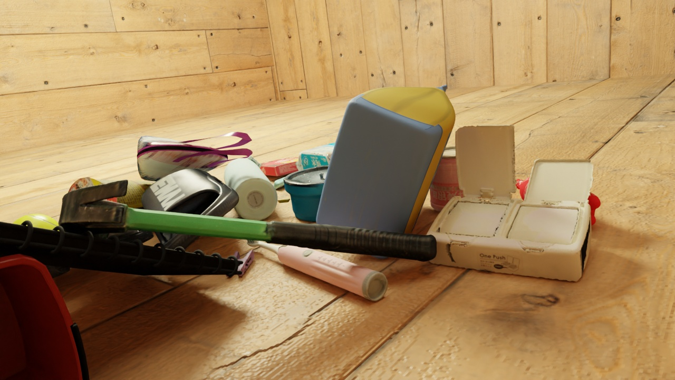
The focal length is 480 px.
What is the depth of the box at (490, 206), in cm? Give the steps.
Edges: (429, 229), (591, 229)
True size parallel to the image plane ≈ 16.4 cm
Size in pixels = 591 - 429 = 162 px
Distance = focal length * true size / size in pixels = 480 * 16.4 / 162 = 48.6 cm
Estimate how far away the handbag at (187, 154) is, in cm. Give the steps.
Edges: (137, 158), (252, 153)
True size parallel to the image plane ≈ 16.7 cm
Size in pixels = sqrt((252 - 137)^2 + (158 - 153)^2) = 115 px
Distance = focal length * true size / size in pixels = 480 * 16.7 / 115 = 69.7 cm
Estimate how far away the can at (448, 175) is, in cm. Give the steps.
Edges: (454, 147), (437, 211)
True size parallel to the image plane ≈ 8.8 cm
Size in pixels = sqrt((454 - 437)^2 + (211 - 147)^2) = 66 px
Distance = focal length * true size / size in pixels = 480 * 8.8 / 66 = 64.0 cm
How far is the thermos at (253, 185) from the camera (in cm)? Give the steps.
Edges: (248, 157), (248, 219)
True size parallel to the image plane ≈ 10.0 cm
Size in pixels = 219 - 157 = 62 px
Distance = focal length * true size / size in pixels = 480 * 10.0 / 62 = 77.4 cm
